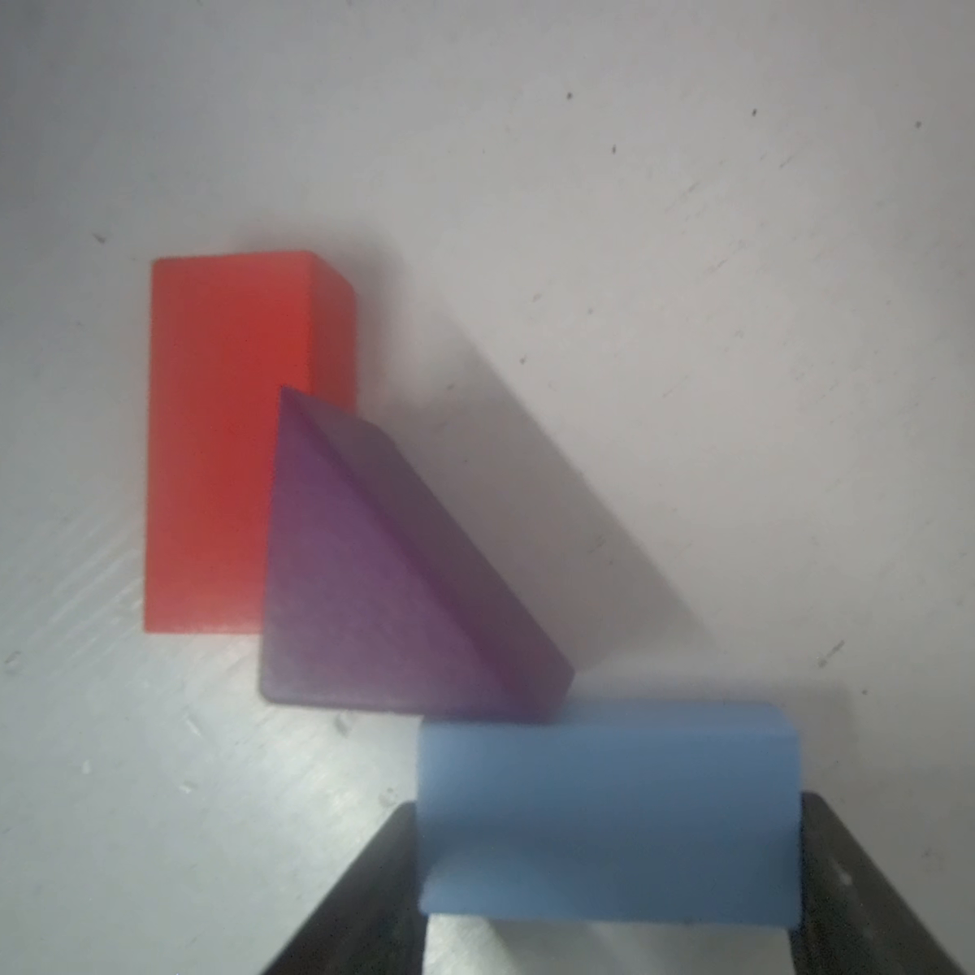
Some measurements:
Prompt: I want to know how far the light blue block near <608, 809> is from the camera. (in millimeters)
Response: 79

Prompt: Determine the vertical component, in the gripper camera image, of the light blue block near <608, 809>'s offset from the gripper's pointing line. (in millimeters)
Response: 14 up

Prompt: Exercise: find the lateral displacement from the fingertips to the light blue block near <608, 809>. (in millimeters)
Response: 4 right

